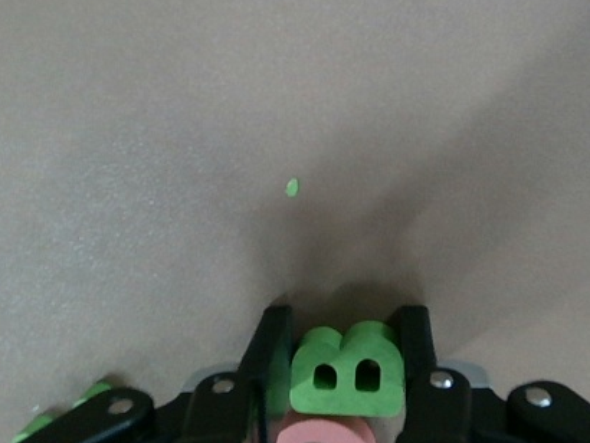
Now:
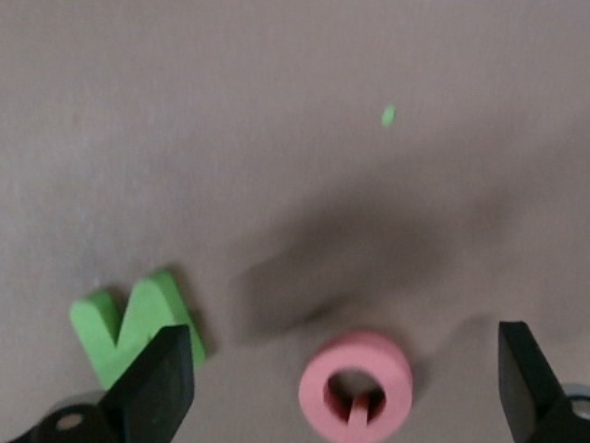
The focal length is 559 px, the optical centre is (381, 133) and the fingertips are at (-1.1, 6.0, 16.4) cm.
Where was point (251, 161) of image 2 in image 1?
[164, 259]
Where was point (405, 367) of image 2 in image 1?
[362, 431]
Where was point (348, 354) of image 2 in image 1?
[302, 432]
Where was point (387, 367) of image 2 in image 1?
[343, 437]
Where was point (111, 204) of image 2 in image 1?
[35, 328]
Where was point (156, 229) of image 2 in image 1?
[86, 341]
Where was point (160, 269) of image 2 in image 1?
[98, 381]
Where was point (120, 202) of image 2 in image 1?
[43, 323]
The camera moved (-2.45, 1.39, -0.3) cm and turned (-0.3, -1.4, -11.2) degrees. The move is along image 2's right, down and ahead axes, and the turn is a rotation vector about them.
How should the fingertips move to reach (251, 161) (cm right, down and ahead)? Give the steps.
Same point in image 1: (164, 259)
Lens distortion: small
Without the rotation = (164, 259) rotated by (0.3, 1.4, 11.2) degrees = (160, 212)
Shift in x = 160 - 251 = -91 px
Pixels from centre = 160 - 381 = -221 px
Depth = (focal length * move right - pixels from centre * move ahead) / shift = (559 * (-2.45) - (-221) * (-0.3)) / (-91) = (-1369.55 - 66.3) / (-91) = -1435.85 / (-91) = 15.8 cm
Right of the camera = (x - centre x) * depth / focal length = (251 - 381) * 15.8 / 559 = -3.7 cm
Down from the camera = (y - centre y) * depth / focal length = (161 - 133) * 15.8 / 559 = 0.8 cm
Offset = (right, down, depth) - fingertips = (-3.7, 0.8, 15.8) - (-1.1, 6.0, 16.4) = (-2.6, -5.2, -0.6) cm
Between the fingers? no
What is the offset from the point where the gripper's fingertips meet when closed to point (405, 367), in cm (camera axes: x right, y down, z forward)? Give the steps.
Same point in image 1: (362, 431)
Lens distortion: small
Without the rotation = (362, 431) rotated by (0.3, 1.4, 11.2) degrees = (319, 419)
Shift in x = 319 - 405 = -86 px
Pixels from centre = 319 - 381 = -62 px
Depth = (focal length * move right - pixels from centre * move ahead) / shift = (559 * (-2.45) - (-62) * (-0.3)) / (-86) = (-1369.55 - 18.6) / (-86) = -1388.15 / (-86) = 16.1 cm
Right of the camera = (x - centre x) * depth / focal length = (405 - 381) * 16.1 / 559 = 0.7 cm
Down from the camera = (y - centre y) * depth / focal length = (367 - 133) * 16.1 / 559 = 6.7 cm
Offset = (right, down, depth) - fingertips = (0.7, 6.7, 16.1) - (-1.1, 6.0, 16.4) = (1.8, 0.7, -0.3) cm
Between the fingers? yes
